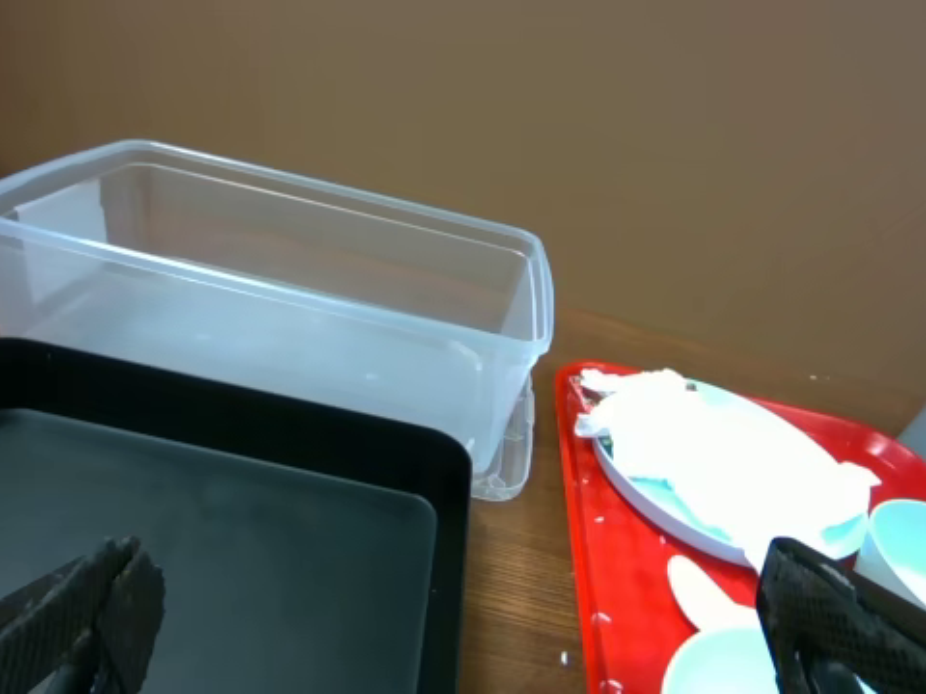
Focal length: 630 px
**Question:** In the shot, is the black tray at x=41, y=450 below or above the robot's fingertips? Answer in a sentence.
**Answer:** The black tray at x=41, y=450 appears above the robot's fingertips in the shot.

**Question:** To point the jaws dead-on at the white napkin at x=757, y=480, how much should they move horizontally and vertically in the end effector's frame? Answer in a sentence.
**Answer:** It's 20.1 cm to the right and 19.4 cm down in the gripper's frame.

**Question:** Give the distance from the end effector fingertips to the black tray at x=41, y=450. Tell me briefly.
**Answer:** My estimate: 31.0 cm.

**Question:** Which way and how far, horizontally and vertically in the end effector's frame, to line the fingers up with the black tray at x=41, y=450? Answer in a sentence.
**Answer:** To line the gripper up with the black tray at x=41, y=450 in its own frame, it should move 21.5 cm to the left and 11.5 cm down.

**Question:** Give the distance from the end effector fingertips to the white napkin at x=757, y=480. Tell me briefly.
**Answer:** My estimate: 38.9 cm.

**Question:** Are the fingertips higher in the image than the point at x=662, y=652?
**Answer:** Yes.

